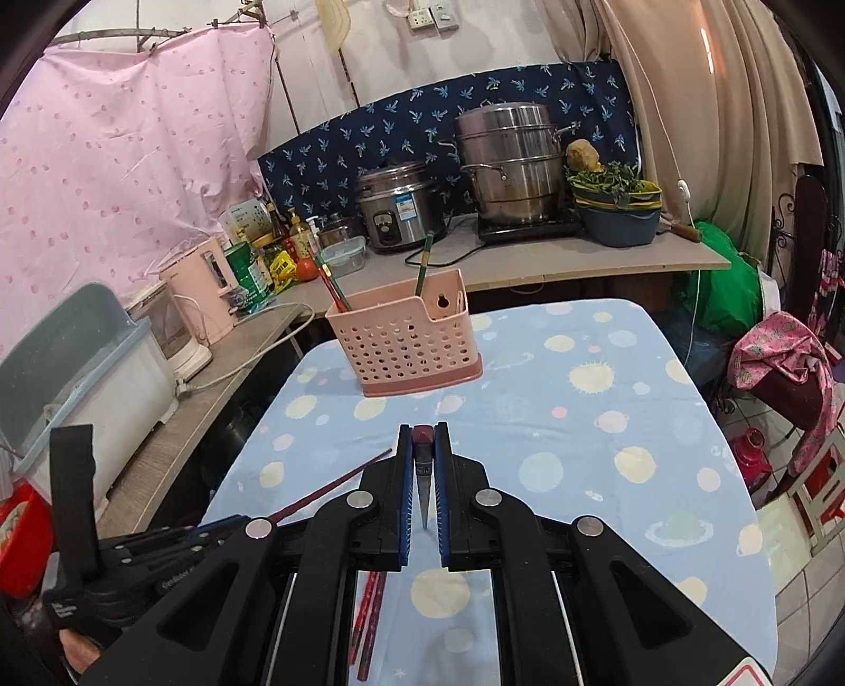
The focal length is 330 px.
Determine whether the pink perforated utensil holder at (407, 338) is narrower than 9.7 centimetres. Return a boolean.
False
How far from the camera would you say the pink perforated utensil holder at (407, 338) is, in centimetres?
43.4 centimetres.
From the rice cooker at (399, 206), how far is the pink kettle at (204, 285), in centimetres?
57.9 centimetres.
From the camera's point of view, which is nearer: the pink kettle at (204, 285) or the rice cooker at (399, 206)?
The pink kettle.
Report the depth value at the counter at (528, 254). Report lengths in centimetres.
72.9 centimetres.
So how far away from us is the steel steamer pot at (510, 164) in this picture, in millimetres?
672 millimetres.
